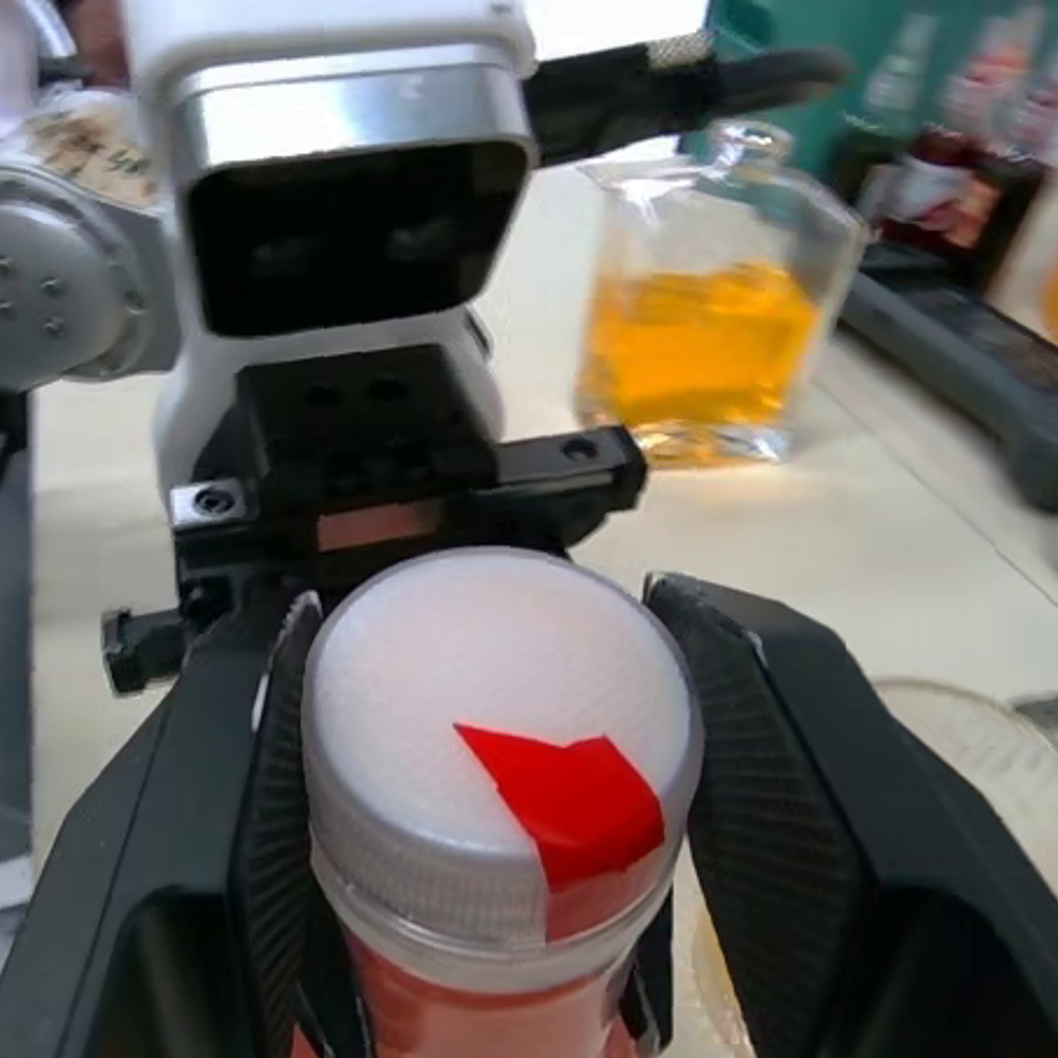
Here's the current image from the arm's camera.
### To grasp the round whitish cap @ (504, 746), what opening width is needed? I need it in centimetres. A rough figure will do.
3

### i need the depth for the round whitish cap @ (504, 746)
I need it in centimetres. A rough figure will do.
8

